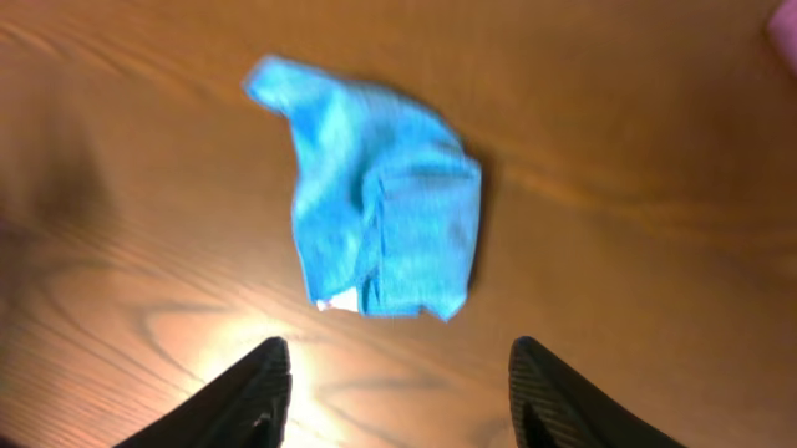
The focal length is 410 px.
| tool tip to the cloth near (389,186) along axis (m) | 0.262 |
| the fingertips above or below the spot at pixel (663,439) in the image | above |
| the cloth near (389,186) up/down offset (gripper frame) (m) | 0.046 down |
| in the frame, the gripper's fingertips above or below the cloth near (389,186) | below |
